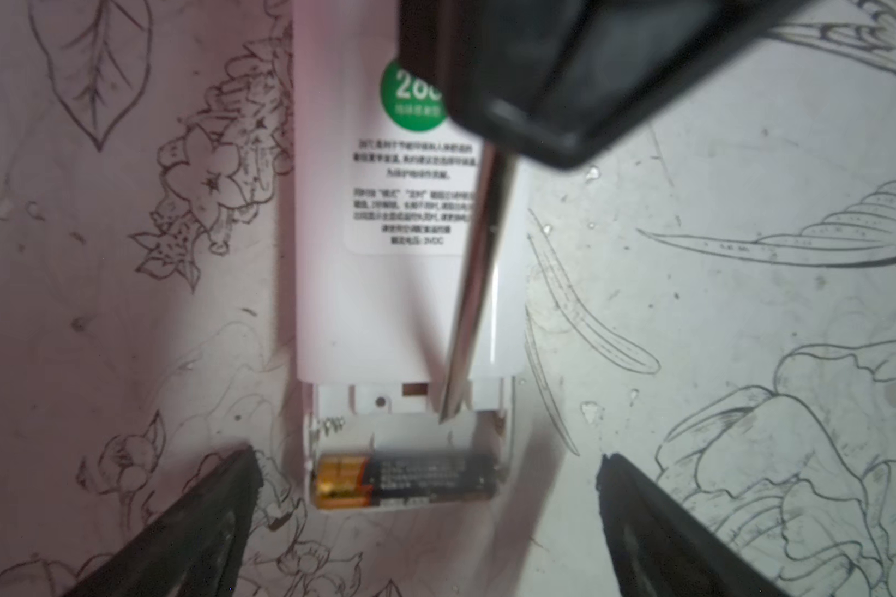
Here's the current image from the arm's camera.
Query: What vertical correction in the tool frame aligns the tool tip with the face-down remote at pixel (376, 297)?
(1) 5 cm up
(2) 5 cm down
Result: 1
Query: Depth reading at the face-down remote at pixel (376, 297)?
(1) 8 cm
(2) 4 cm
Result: 1
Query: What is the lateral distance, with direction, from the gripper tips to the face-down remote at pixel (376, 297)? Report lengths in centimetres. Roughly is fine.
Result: 1 cm to the left
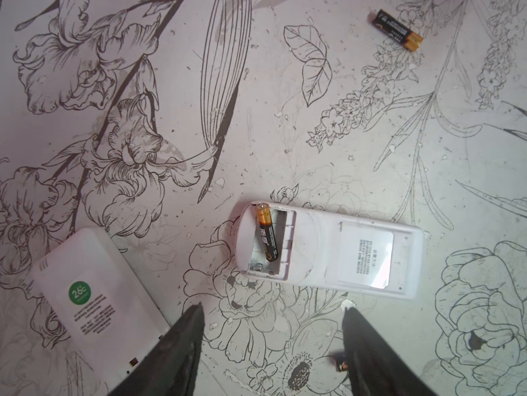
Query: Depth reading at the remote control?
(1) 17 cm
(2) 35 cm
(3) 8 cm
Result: 1
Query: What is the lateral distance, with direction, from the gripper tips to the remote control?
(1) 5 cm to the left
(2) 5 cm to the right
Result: 2
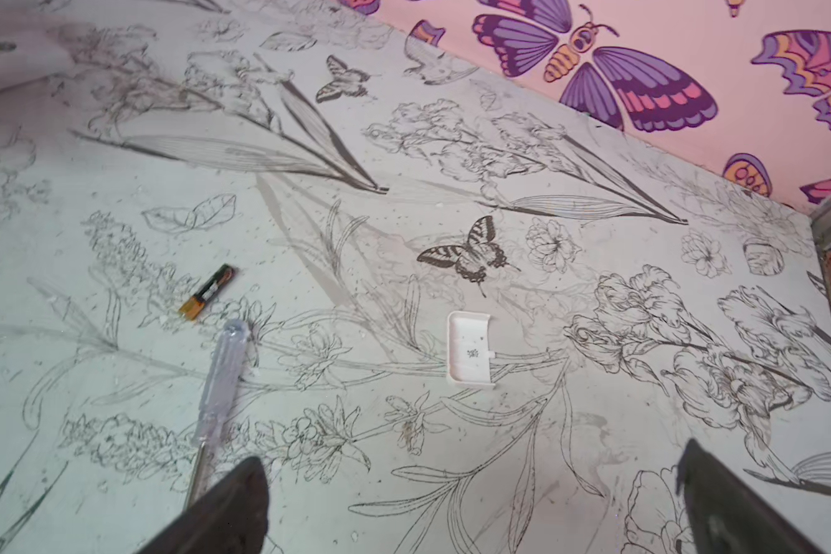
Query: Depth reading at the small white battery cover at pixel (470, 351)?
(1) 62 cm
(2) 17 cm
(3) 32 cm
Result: 3
